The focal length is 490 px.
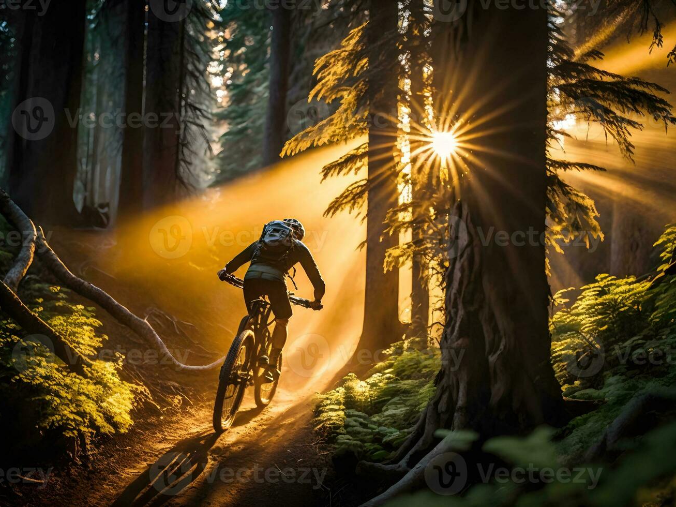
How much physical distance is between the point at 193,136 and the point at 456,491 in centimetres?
1247

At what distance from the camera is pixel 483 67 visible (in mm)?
4581

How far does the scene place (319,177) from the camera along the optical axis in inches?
918

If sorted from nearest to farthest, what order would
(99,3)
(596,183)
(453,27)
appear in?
(453,27), (596,183), (99,3)

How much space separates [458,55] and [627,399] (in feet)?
11.2

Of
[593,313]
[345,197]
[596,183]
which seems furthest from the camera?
[596,183]

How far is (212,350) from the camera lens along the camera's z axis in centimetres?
1112

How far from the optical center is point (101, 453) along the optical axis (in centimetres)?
531

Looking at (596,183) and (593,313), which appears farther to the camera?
(596,183)

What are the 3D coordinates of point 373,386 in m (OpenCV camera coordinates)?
(0.53, 1.95, 7.20)

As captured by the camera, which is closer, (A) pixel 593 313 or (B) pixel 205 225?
(A) pixel 593 313

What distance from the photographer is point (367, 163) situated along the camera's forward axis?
29.5 feet

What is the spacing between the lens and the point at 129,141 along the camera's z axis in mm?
12937

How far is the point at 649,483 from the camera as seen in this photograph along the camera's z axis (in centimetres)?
240

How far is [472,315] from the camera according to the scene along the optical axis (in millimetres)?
4500

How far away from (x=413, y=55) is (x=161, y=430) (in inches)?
255

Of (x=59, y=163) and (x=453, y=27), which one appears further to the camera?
(x=59, y=163)

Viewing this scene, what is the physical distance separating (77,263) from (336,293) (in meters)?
10.0

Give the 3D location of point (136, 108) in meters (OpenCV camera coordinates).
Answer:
(-5.23, -3.77, 12.79)

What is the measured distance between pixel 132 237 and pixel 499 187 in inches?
410

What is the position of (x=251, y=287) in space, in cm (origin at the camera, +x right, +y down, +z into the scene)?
(-121, 48, 688)

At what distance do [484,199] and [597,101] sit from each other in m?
3.02

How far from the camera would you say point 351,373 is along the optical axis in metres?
7.79
